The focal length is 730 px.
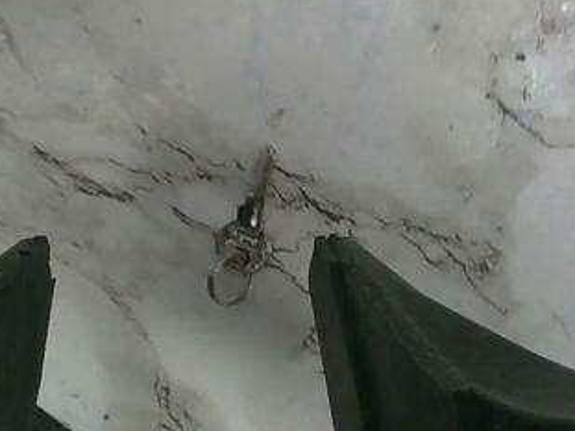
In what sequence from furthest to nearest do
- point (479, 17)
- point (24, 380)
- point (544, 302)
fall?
point (544, 302), point (479, 17), point (24, 380)

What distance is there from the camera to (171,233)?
0.642ft

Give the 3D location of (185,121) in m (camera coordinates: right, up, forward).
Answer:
(-0.027, 0.025, 0.186)

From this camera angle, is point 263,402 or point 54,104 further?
point 263,402

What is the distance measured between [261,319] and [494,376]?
0.125 meters

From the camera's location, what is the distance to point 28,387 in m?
0.126

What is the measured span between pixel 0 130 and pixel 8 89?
1.1cm

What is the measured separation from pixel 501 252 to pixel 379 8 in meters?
0.070

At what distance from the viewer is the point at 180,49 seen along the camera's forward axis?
0.593ft

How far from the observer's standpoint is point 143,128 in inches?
7.38

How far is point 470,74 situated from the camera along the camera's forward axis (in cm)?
18.0

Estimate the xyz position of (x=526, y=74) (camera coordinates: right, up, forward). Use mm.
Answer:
(57, 34, 179)

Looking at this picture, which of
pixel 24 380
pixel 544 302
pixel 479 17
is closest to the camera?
pixel 24 380

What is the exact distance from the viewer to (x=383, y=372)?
0.095 metres

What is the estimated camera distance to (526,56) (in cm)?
17.8

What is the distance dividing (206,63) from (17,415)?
9.8cm

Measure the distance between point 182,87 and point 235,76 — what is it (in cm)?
1.4

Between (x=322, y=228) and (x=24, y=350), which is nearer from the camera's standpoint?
(x=24, y=350)

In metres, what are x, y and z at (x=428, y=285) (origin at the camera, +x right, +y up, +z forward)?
(0.036, -0.018, 0.196)

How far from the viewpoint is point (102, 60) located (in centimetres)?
18.2

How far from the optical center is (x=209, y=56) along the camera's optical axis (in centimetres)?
18.1

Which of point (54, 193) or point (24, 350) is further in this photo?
point (54, 193)

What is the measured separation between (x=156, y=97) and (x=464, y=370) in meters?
0.124
